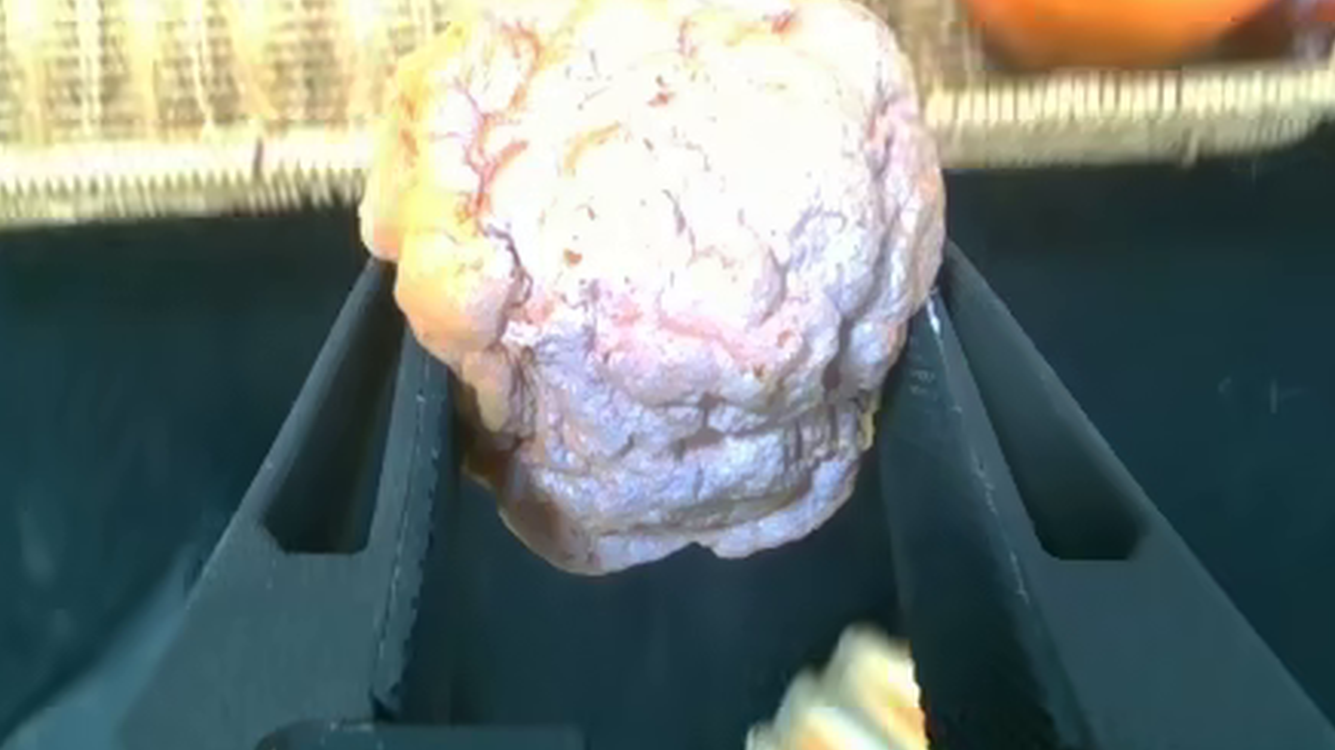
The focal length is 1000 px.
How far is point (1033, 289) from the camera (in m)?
0.257
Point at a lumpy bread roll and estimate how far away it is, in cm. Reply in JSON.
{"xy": [650, 200], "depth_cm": 7.7}
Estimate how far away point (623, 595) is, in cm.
25.6
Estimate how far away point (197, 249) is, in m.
0.260
